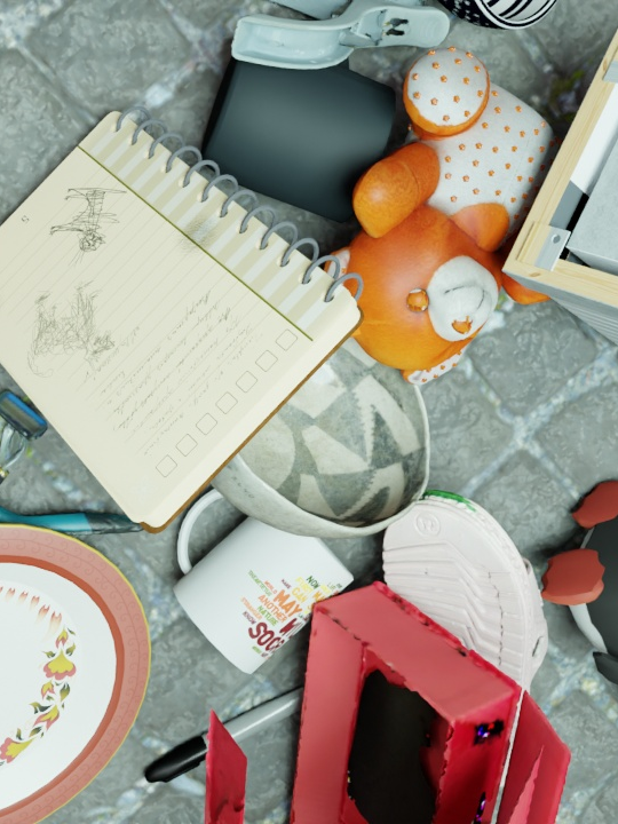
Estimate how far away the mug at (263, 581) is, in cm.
67.7
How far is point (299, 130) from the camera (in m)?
0.589
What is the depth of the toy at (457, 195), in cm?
60.5
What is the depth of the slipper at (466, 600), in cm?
69.8
